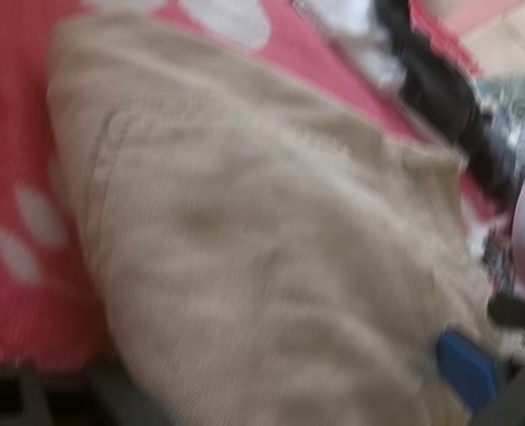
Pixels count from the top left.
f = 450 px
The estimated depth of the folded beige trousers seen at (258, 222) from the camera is 12.9 cm.
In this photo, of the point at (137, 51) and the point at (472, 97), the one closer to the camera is the point at (137, 51).
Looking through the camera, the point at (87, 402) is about 8.9 cm away.
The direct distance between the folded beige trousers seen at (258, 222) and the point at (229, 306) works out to 2.8 cm.
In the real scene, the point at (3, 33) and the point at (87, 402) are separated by 14.3 cm, point to point.
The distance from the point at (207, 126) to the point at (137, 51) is 4.0 cm.
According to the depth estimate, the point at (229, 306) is 11.2 cm from the camera.
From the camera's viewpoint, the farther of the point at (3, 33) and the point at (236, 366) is the point at (3, 33).
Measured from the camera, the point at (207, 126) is 13.7 cm away.
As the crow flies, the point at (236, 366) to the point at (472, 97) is 49.1 cm.
